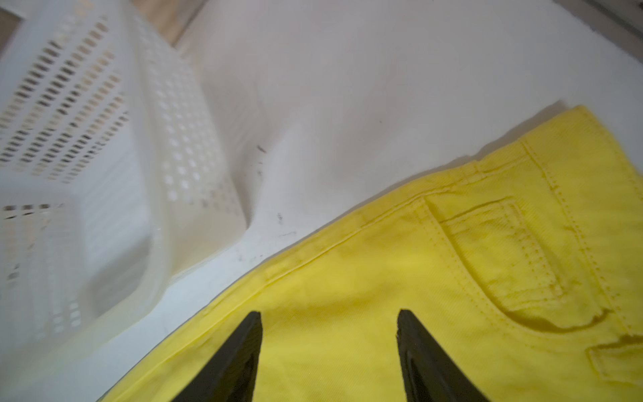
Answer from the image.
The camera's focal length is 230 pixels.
how far left-right is the white basket located at [156, 156] relative to the hand
In cm, please. Roughly is fine. Use a full sentence.
The left/right gap between the gripper fingers and the white basket located at [156, 156] measures 9cm to the left.

Would a 9.5cm advance of the TCP along its approach vector fall short of the white basket located at [156, 156]? Reply YES or NO.
NO

vertical offset of the white basket located at [156, 156] from the tool axis in the tool frame? In cm, please. Roughly is fine. Use a full sentence.
The end-effector-frame vertical offset from the gripper line to the white basket located at [156, 156] comes out to 5cm up.

